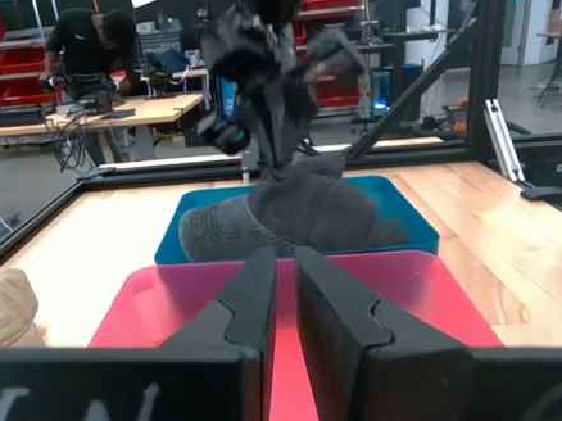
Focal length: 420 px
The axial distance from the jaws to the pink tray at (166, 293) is 21.0 centimetres.
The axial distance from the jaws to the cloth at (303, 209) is 26.4 centimetres.
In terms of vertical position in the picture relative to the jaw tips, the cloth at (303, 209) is further up.
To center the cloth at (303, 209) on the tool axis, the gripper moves 4.0 centimetres to the right and 8.8 centimetres down.
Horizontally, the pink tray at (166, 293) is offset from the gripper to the left.
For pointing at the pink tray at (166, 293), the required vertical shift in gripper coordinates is down.
